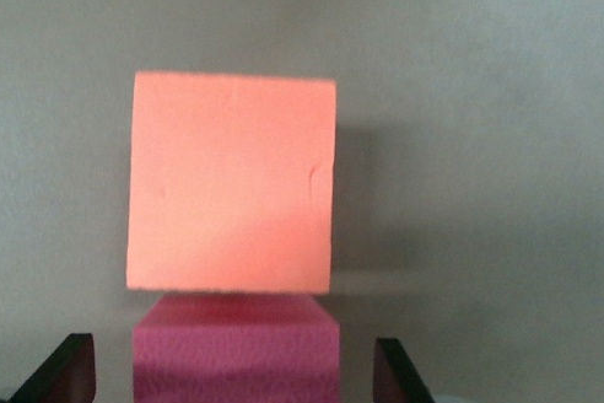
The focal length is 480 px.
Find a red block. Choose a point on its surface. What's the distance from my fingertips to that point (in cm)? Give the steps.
Where the fingertips would meet: at (235, 361), depth ≈ 16.4 cm
Red block: at (237, 385), depth ≈ 12.3 cm
Ahead = object depth - fingertip depth = 12.3 - 16.4 = -4.1 cm
Right of the fingertips ≈ 0.3 cm
Down from the fingertips ≈ -0.9 cm
Total distance = √(ahead² + right² + down²) = √((-4.1)² + 0.3² + (-0.9)²) = 4.2 cm
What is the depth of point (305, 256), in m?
0.134
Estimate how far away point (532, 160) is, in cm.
20.1
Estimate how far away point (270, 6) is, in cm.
20.0
